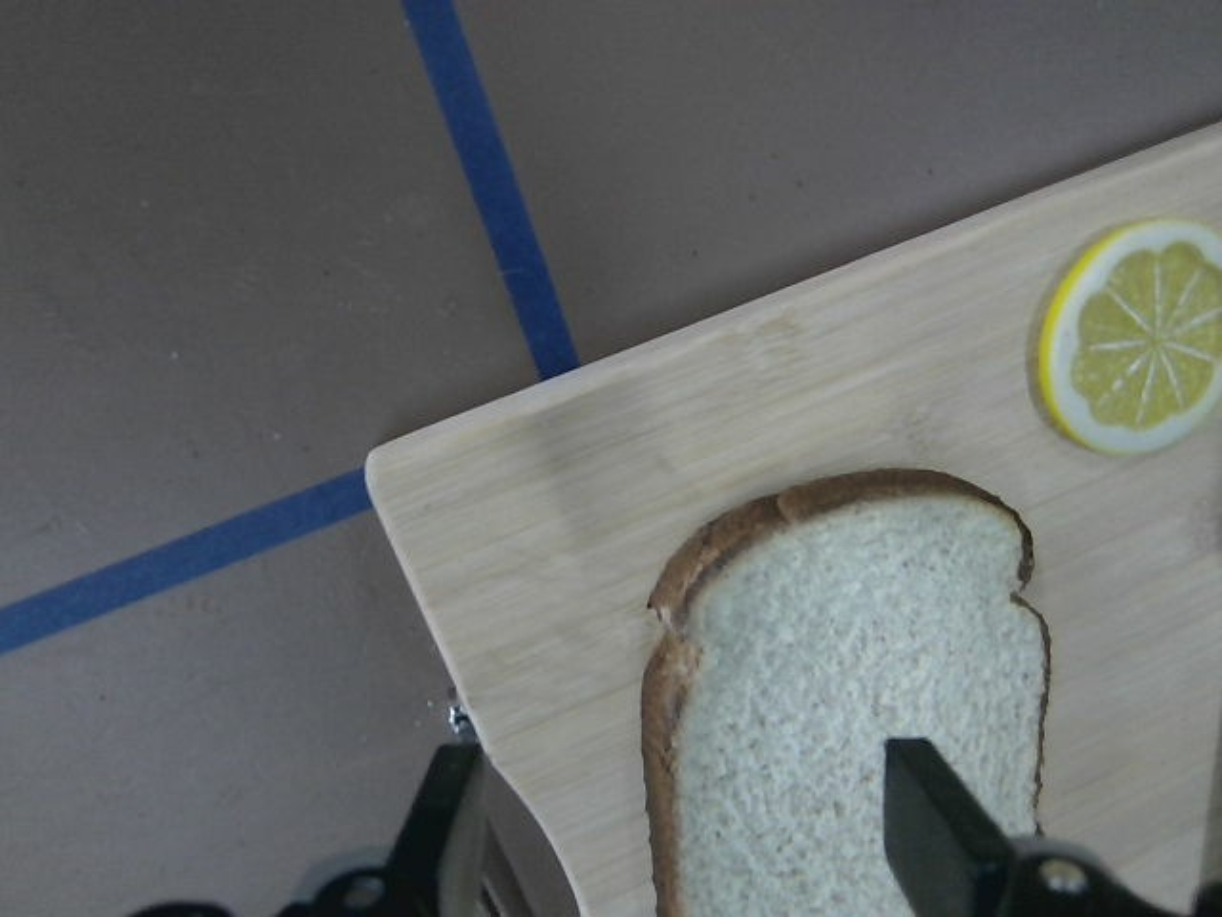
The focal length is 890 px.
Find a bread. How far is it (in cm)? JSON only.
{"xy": [846, 612], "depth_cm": 20.7}
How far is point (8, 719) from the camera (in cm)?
20.0
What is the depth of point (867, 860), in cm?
22.9
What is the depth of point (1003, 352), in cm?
21.2
